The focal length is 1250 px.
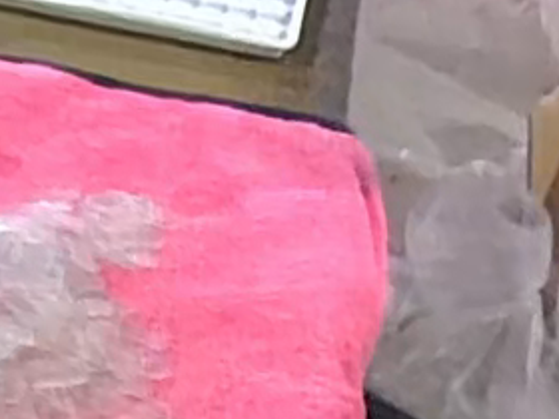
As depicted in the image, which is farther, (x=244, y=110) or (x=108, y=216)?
(x=244, y=110)

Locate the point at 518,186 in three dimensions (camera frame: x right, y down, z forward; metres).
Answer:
(0.238, -0.024, 1.274)

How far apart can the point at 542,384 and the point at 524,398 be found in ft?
0.074

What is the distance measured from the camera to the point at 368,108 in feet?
5.398

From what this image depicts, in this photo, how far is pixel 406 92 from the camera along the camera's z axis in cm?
169.7

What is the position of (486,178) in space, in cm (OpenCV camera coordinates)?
(20.2, -3.1, 124.4)

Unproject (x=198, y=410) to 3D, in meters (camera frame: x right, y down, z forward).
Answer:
(-0.022, 0.053, 0.332)

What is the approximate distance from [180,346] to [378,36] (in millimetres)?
1462

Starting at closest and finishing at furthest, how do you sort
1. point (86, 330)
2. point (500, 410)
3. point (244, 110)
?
point (86, 330)
point (244, 110)
point (500, 410)

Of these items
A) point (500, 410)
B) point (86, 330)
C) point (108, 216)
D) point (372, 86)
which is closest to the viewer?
point (86, 330)

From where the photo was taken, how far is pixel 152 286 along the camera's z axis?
0.363 meters

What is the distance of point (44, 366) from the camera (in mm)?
328

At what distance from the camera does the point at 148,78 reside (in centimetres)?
44.8

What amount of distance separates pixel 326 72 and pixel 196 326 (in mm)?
155

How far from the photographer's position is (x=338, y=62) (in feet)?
1.588

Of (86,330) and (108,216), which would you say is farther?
(108,216)

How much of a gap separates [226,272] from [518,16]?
1.735m

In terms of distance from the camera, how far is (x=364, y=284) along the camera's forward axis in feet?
1.291

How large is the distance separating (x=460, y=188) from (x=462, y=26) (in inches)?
30.27

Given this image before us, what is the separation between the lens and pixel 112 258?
36.5 cm

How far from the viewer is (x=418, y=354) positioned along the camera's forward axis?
1135 mm

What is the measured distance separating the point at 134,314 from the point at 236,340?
0.030m
